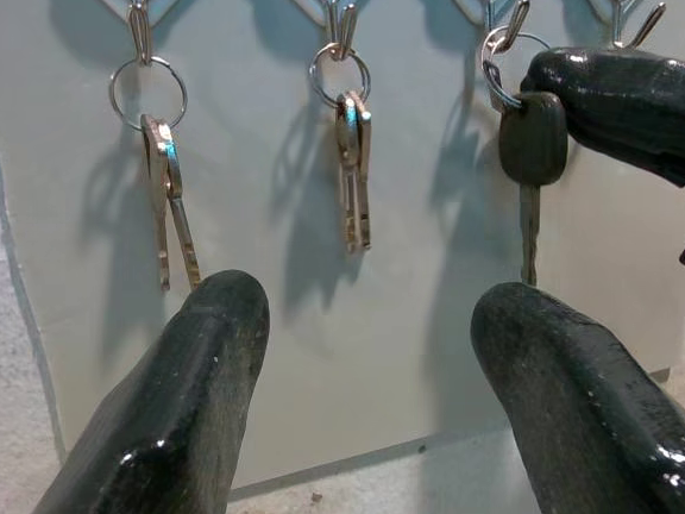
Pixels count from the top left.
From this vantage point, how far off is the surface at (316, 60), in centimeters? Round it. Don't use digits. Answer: sixteen centimetres
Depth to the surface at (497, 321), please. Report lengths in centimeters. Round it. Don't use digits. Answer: nine centimetres
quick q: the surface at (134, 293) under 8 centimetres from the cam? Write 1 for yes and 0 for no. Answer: 0
